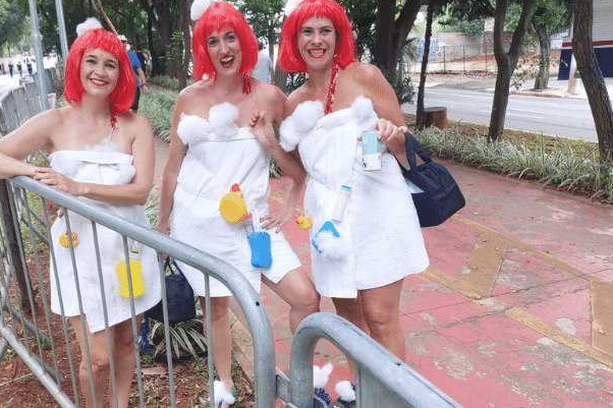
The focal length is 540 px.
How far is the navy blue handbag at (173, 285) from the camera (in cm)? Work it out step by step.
Edges: (169, 258), (169, 323)
True span ≈ 34.3 cm
Span in the image = 323 − 258 = 65 px
Distance = focal length × true span / span in the image = 540 × 34.3 / 65 = 285.0 cm
